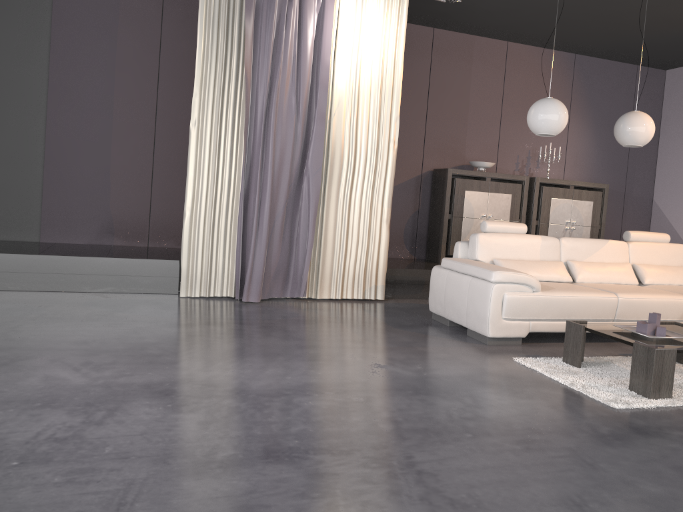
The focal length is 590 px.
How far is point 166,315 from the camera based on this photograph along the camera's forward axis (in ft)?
14.1

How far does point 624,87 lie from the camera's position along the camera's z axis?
7758 millimetres

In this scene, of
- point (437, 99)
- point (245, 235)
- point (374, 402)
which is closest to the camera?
point (374, 402)

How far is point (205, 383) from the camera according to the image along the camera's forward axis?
287cm

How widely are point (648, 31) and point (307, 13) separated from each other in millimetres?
3848

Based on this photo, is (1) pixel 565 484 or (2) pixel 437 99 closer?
(1) pixel 565 484

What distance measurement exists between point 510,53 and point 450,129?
4.06ft

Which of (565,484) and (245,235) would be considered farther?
(245,235)

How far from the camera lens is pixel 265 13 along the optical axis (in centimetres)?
494

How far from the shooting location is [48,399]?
8.23ft

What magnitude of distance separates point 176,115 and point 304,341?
3.22 metres

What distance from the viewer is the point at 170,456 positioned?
81.6 inches

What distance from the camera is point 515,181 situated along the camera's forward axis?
6993mm

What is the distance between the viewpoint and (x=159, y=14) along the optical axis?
5.91 metres

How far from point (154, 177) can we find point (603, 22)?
4942mm

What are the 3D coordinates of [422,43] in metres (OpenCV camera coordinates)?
(0.94, -2.12, 6.82)

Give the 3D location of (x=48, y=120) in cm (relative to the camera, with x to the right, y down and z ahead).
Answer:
(-281, -102, 567)

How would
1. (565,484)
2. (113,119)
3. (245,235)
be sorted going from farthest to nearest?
(113,119)
(245,235)
(565,484)

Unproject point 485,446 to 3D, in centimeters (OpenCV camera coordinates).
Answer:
(58, 88, 237)

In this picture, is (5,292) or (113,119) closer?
(5,292)

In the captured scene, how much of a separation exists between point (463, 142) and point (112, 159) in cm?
394

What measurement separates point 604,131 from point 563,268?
142 inches

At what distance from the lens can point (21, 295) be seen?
15.1 feet
